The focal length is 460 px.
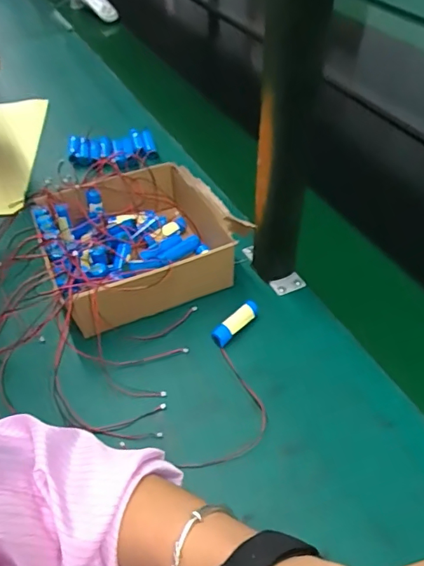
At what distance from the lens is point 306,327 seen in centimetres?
55.7

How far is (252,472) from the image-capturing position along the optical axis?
0.423 metres

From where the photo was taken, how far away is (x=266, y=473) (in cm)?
42.2

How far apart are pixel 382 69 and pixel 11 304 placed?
156.1 cm

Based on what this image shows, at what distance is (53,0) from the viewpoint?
1.359 meters

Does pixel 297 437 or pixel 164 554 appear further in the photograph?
pixel 297 437

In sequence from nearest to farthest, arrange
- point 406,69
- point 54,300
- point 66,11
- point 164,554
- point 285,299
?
point 164,554
point 54,300
point 285,299
point 66,11
point 406,69

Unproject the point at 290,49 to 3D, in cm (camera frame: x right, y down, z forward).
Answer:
(7.6, -22.2, 46.7)

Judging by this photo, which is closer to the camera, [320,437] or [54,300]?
[320,437]

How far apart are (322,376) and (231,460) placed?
0.481ft

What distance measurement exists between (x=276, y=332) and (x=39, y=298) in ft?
0.883

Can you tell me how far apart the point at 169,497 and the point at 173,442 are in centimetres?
14.8

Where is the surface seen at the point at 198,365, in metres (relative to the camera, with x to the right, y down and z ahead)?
(-0.015, 0.093, 0.506)

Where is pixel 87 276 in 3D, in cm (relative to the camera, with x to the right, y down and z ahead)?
(-13.5, -0.5, 50.5)

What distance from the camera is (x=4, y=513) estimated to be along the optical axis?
9.71 inches

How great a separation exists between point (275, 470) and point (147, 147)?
588 millimetres

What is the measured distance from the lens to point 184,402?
0.476 m

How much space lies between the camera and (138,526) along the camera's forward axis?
0.922 feet

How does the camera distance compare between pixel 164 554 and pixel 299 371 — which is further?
pixel 299 371

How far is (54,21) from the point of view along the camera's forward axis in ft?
4.037

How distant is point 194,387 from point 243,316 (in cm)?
10.5

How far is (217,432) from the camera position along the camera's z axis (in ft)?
1.469

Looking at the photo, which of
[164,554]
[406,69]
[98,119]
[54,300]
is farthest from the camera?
[406,69]
